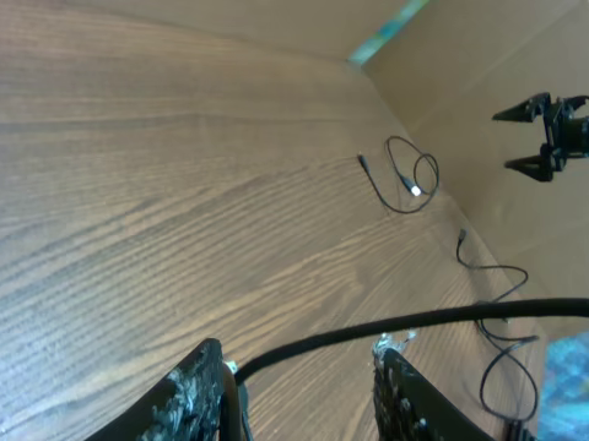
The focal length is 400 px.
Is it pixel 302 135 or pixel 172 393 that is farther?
pixel 302 135

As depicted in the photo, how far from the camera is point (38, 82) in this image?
36.4 centimetres

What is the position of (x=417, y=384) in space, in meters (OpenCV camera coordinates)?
(0.023, 0.030, 0.072)

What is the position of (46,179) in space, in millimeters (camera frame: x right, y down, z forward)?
(-199, -33, 321)

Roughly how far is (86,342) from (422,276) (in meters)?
0.517

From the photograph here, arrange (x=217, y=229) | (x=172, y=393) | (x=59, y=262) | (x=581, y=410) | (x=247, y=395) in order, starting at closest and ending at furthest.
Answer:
(x=172, y=393)
(x=59, y=262)
(x=247, y=395)
(x=217, y=229)
(x=581, y=410)

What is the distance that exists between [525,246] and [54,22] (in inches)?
37.14

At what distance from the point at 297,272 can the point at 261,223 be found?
0.070m

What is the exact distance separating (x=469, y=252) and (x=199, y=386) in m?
0.864

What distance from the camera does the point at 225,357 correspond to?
34.4 cm

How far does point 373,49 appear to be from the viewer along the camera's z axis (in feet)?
3.232

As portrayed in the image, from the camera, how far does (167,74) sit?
49.1cm

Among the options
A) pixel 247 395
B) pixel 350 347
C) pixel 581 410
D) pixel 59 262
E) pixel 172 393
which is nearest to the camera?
pixel 172 393

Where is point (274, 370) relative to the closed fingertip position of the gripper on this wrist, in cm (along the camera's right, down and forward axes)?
(-2.0, 10.5, 27.3)

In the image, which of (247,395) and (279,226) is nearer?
(247,395)

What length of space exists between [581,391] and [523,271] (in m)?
0.304

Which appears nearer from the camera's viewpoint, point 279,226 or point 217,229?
point 217,229

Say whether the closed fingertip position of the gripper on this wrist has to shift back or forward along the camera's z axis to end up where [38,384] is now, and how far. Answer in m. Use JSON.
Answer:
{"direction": "forward", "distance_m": 0.155}

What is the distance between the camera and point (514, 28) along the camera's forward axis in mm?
813

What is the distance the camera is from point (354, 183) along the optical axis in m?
0.660

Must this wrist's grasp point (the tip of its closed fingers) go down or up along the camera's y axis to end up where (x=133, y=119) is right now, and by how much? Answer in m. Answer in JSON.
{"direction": "up", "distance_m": 0.139}

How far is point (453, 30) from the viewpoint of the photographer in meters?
0.881

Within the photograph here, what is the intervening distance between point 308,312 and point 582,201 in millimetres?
704

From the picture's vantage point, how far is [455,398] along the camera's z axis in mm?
535

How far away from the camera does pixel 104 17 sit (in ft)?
1.537

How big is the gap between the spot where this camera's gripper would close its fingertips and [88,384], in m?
0.234

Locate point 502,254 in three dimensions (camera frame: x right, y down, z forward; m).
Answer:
(0.488, 0.079, 0.920)
